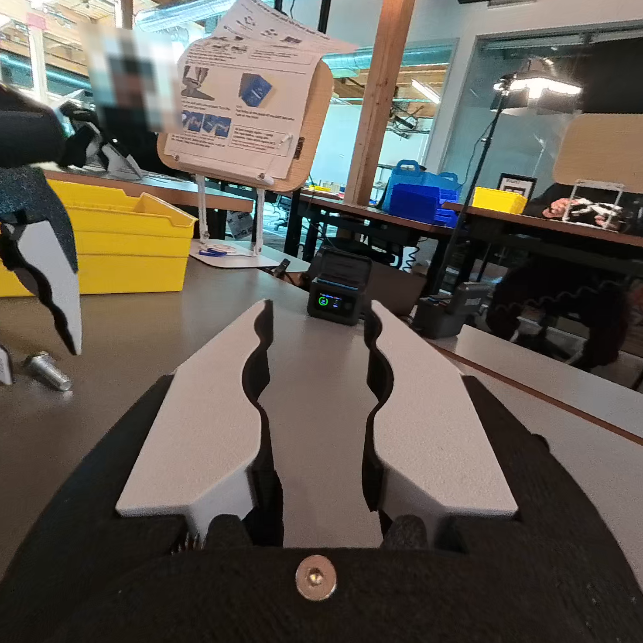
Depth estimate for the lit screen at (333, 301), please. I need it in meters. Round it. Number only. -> 0.49
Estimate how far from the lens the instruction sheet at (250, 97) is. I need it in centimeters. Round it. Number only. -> 67
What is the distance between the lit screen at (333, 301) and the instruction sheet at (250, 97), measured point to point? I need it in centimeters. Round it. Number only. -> 45
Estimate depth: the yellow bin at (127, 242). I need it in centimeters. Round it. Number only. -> 41
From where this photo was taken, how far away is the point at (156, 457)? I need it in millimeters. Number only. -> 71
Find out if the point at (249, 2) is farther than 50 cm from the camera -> yes
